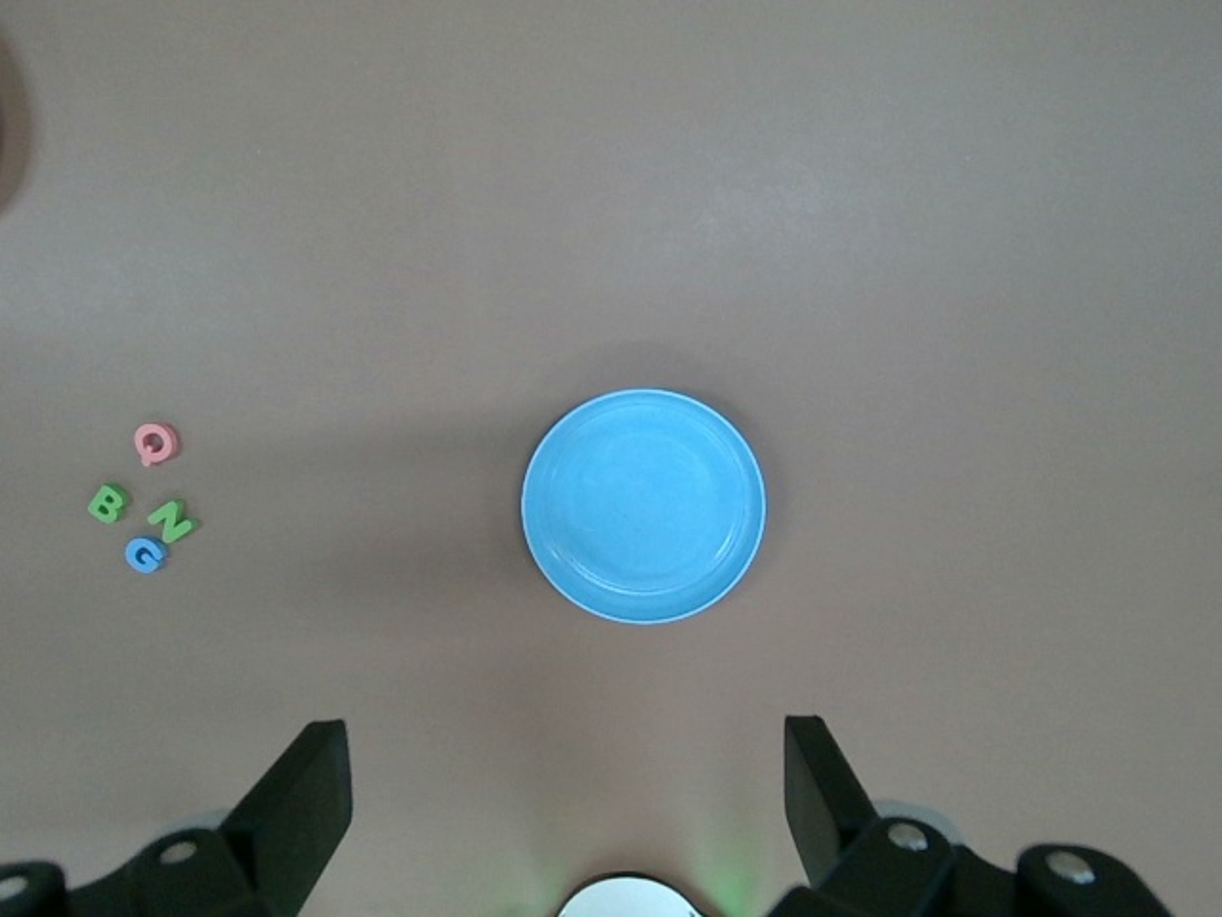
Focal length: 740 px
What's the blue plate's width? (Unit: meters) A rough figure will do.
0.20m
